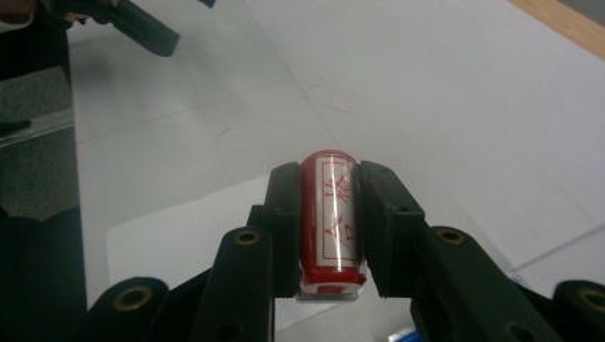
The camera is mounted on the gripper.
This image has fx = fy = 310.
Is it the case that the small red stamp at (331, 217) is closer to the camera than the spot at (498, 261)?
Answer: Yes
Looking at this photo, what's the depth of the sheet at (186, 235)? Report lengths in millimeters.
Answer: 213 millimeters
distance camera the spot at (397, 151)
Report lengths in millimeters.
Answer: 253 millimeters
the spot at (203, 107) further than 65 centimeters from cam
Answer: No
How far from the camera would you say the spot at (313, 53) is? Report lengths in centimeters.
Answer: 32.2 centimeters
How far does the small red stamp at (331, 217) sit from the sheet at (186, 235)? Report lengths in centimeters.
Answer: 16.7 centimeters
